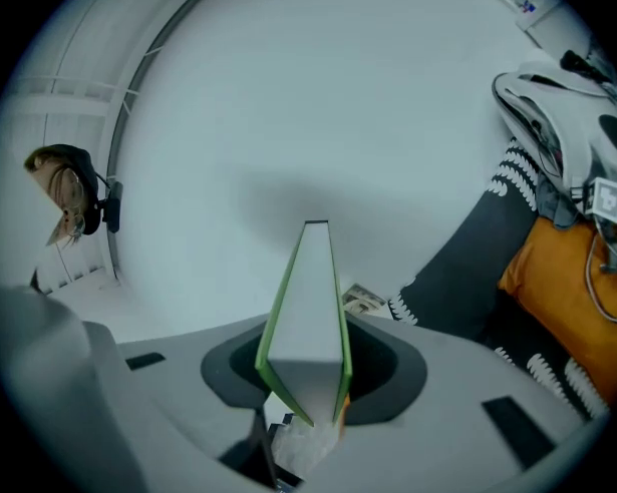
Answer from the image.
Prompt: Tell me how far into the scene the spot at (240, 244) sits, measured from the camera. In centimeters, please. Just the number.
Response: 51.7

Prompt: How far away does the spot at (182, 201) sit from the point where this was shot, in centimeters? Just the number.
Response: 52.8

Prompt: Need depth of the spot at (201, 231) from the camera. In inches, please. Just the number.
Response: 21.5

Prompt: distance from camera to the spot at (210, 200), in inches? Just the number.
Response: 19.3

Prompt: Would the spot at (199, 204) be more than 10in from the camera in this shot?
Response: Yes

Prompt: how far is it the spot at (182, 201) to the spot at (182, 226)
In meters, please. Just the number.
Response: 0.114

